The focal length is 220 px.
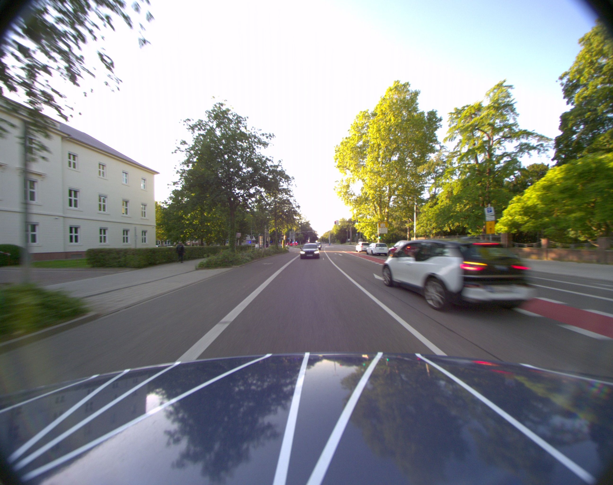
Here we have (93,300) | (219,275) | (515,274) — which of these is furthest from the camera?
(219,275)

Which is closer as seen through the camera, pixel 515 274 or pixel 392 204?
pixel 515 274

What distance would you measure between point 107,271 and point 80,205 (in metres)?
17.8

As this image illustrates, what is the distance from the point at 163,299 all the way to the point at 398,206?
135 ft

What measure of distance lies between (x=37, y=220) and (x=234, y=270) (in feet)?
72.7

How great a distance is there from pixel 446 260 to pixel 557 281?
1.70 meters

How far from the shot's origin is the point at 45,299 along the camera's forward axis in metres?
4.64

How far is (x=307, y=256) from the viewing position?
20.0m

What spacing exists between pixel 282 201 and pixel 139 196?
69.6 feet

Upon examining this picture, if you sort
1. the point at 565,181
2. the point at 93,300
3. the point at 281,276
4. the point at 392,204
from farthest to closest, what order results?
the point at 392,204, the point at 565,181, the point at 281,276, the point at 93,300

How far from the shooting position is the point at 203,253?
2211cm

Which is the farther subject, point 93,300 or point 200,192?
point 200,192

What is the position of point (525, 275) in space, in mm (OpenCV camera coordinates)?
(3490, 489, 3452)

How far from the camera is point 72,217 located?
924 inches

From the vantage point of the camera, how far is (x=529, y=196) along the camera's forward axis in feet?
48.5

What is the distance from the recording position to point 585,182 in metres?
11.8

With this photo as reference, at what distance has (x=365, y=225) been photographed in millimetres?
51261

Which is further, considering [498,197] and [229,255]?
[498,197]

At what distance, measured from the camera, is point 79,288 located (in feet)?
29.5

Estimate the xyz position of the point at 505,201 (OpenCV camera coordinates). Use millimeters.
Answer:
(19554, -4275, 21258)

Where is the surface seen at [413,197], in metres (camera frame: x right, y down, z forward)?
(20.35, -9.11, 41.28)

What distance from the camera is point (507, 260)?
3639mm

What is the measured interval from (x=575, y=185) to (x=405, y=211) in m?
35.1
